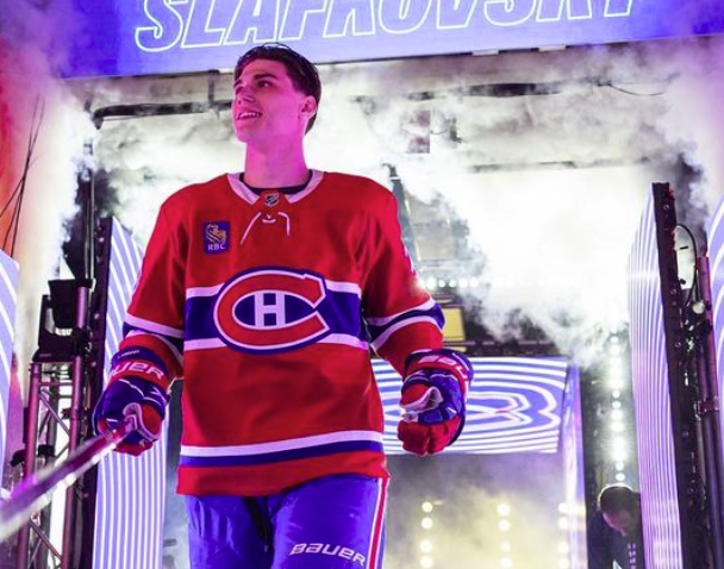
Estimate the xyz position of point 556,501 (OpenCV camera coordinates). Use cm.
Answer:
(209, 233, 1139)

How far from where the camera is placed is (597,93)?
5.90 meters

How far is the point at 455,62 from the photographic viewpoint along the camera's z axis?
18.6 feet

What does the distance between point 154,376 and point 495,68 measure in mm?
3914

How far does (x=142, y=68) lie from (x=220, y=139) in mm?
863

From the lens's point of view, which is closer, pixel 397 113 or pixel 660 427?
pixel 660 427

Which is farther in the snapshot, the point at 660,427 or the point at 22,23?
the point at 22,23

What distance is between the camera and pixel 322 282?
2.11 meters

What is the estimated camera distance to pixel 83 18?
5.80 meters

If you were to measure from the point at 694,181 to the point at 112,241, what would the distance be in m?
3.61

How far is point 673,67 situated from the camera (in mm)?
5535

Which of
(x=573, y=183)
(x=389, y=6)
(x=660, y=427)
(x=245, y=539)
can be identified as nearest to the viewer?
(x=245, y=539)

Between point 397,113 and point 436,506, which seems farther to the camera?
point 436,506

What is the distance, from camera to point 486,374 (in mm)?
7790

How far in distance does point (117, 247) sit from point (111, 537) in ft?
3.67

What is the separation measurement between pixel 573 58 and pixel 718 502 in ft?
9.83

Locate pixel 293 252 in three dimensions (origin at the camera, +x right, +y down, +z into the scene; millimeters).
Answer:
(-137, -62, 2141)

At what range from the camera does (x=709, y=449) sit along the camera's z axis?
3279 millimetres

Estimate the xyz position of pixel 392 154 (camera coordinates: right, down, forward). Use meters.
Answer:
(0.17, -0.75, 6.26)

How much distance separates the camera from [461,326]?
7586 millimetres

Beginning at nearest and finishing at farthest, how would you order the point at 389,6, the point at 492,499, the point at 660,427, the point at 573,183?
1. the point at 660,427
2. the point at 389,6
3. the point at 573,183
4. the point at 492,499

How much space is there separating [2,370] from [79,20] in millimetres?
2954

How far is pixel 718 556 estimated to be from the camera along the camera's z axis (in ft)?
10.5
